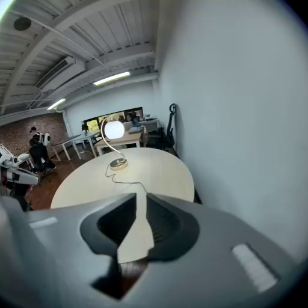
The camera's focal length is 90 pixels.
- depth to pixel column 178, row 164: 0.7 m.
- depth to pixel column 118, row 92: 3.3 m.
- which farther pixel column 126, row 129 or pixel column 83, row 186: Pixel column 126, row 129.
